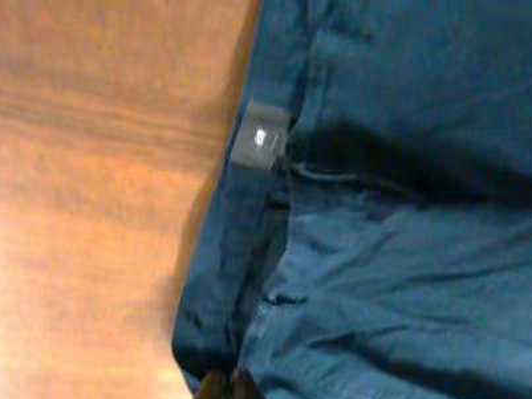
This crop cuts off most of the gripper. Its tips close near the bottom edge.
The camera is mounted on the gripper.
Input: Along the direction of approach, how far does the navy fabric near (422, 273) lie ahead of the tips? Roughly is fine.
Output: 0.22 m
Input: How far should you strafe to line up with the navy fabric? Roughly is fine.
Output: Right 0.15 m
